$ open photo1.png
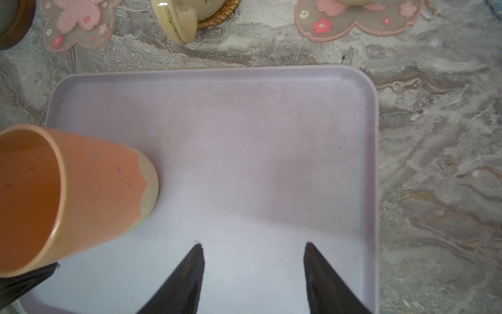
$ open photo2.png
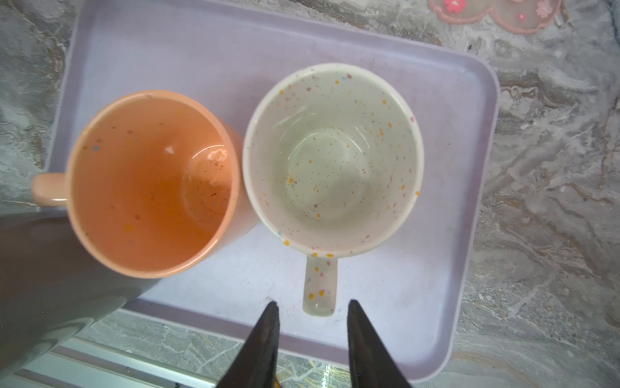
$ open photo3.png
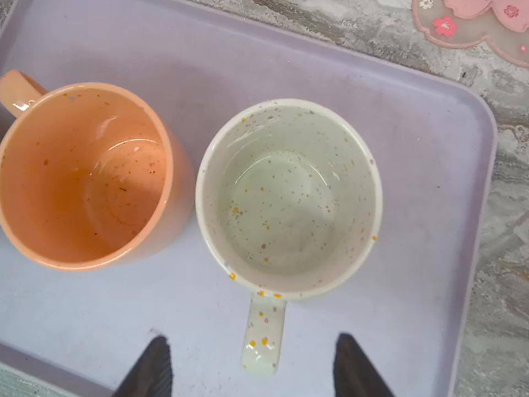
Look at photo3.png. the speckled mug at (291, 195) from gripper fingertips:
17.3 cm
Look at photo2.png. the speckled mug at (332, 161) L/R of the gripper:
right
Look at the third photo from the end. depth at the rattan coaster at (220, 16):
20.5 cm
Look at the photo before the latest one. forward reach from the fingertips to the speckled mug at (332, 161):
12.4 cm
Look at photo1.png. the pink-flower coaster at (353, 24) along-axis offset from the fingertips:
15.4 cm
